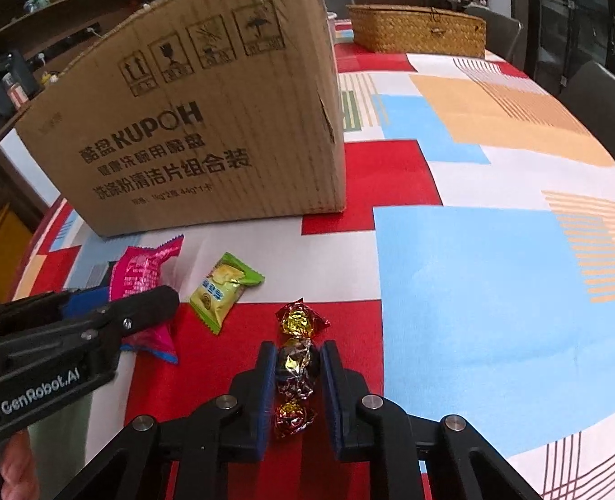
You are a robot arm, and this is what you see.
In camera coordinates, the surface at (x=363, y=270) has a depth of 15.5 cm.
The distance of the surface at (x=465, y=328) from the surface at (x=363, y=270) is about 6.6 cm.
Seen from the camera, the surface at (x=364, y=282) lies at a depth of 15.0 cm.
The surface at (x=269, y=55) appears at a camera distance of 9.6 cm.
